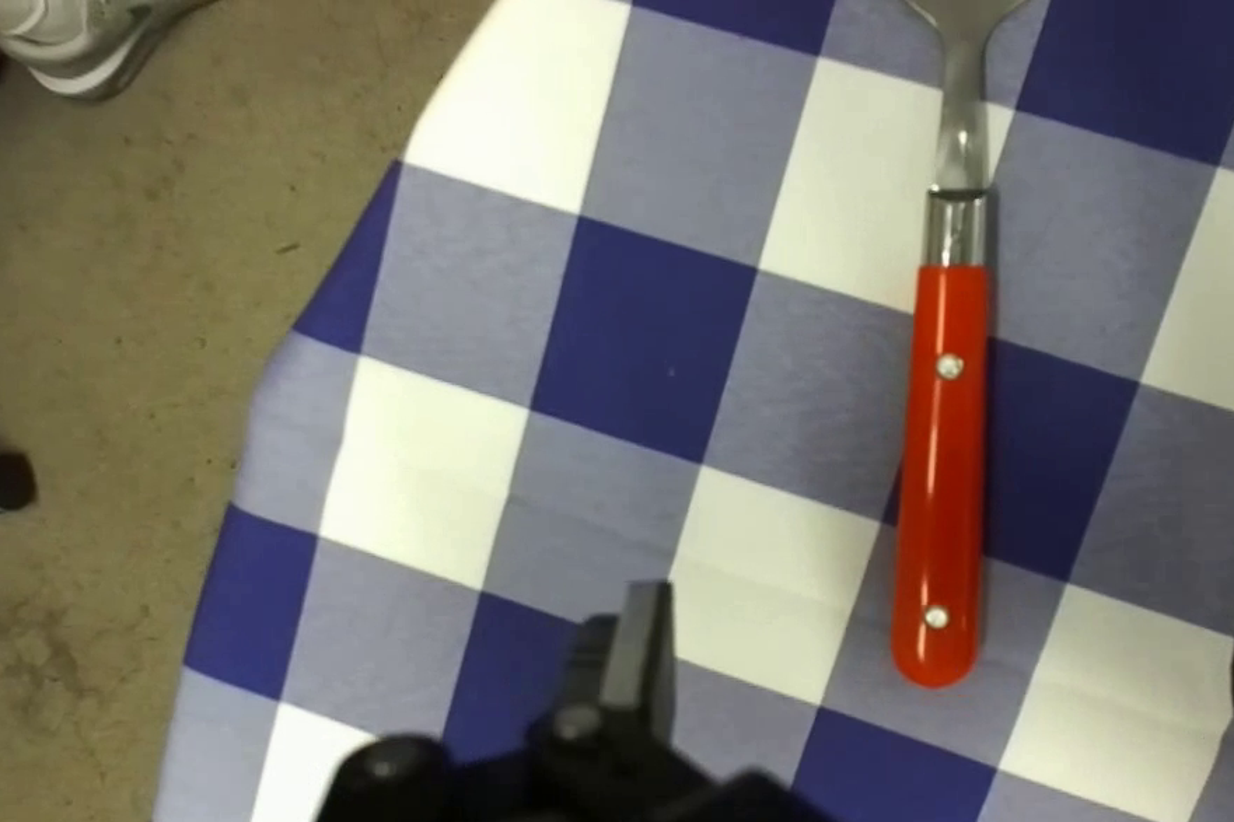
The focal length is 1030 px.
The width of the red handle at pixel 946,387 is 1.6 cm.
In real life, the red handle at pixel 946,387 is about 8.4 cm long.
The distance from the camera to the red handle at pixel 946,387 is 20.1 cm.
